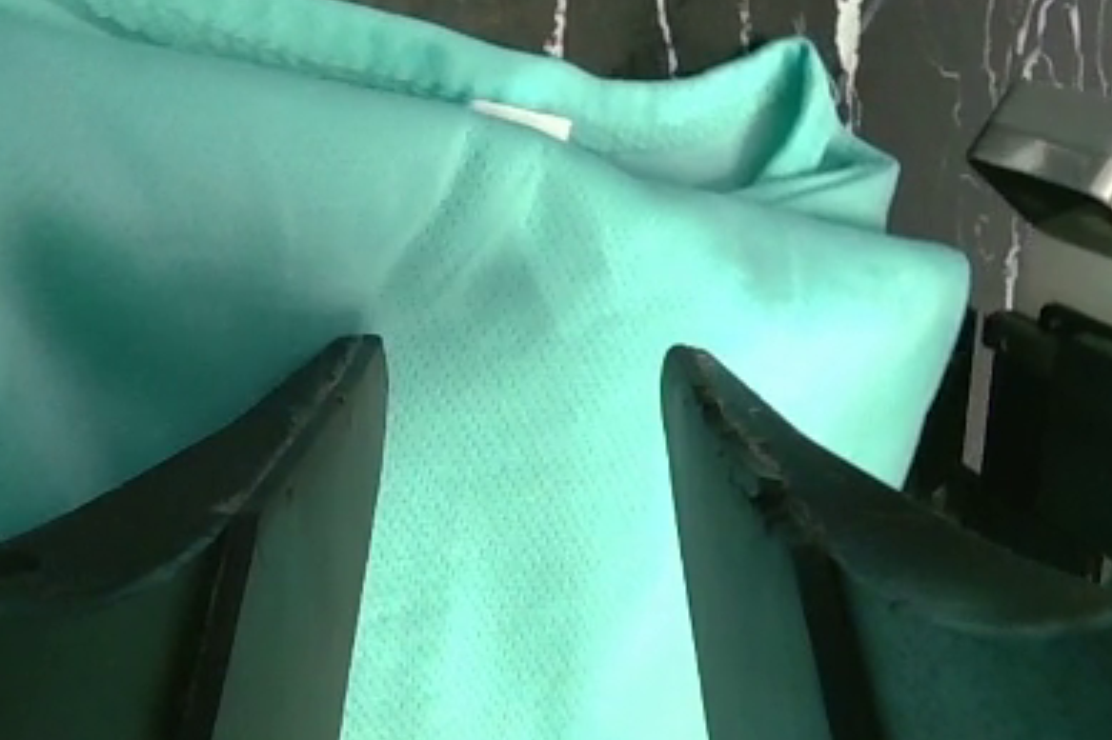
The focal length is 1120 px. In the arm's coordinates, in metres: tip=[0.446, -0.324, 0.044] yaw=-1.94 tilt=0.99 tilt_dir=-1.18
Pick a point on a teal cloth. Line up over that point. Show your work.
Teal cloth: pixel (21, 181)
Going straight down, the gripper lands at: (434, 341)
Gap right in the picture: about -0.053 m
Gap up in the picture: about 0.030 m
Picture right, in the arm's axes = (cos(yaw), sin(yaw)) = (cos(-1.94), sin(-1.94)) = (-0.361, -0.933)
Picture up, in the arm's axes = (-sin(yaw), cos(yaw)) = (0.933, -0.361)
Move = gap right * picture right + gap up * picture up = -0.053 * (-0.361, -0.933) + 0.030 * (0.933, -0.361) = (0.047, 0.039) m
Goal = tip + move = (0.446, -0.324) + (0.047, 0.039) = (0.493, -0.285) m
Length of the move = sqrt(0.047^2 + 0.039^2) = 0.061 m
Lined up to begin with (within 0.02 m)? 0.061 >= 0.02, so no
